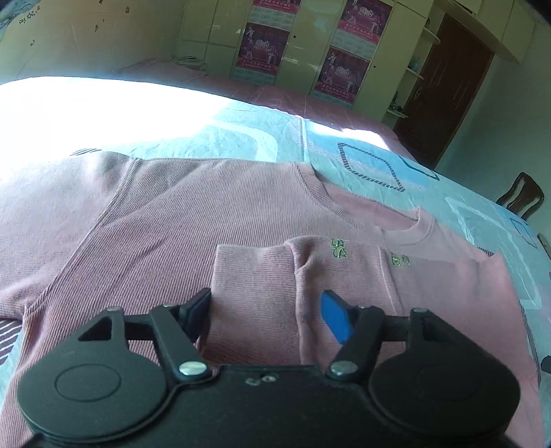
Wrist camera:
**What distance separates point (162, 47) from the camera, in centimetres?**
159.8 centimetres

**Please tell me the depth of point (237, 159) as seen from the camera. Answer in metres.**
0.271 metres

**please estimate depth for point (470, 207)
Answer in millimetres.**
416 millimetres

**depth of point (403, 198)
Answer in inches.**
13.3 inches

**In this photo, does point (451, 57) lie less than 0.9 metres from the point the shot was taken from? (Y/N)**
N

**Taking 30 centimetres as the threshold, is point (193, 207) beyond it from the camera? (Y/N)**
N

